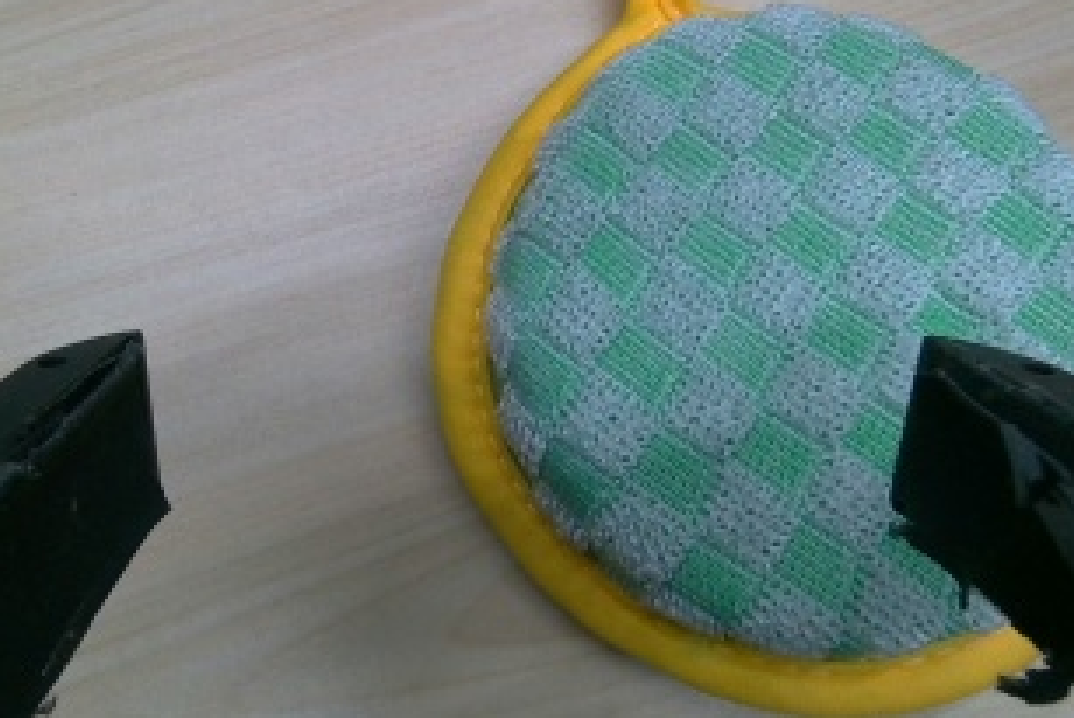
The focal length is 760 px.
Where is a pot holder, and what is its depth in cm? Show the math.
Position in the image: (778, 197)
Endpoints: (626, 648), (957, 63)
Span in pixels = sqrt((957 - 626)^2 + (648 - 63)^2) = 672 px
Actual span: about 11.1 cm
Depth = focal length * actual span / span in pixels = 760 * 11.1 / 672 = 12.6 cm
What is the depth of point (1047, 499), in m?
0.066
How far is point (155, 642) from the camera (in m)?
0.131
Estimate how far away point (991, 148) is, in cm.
12.1
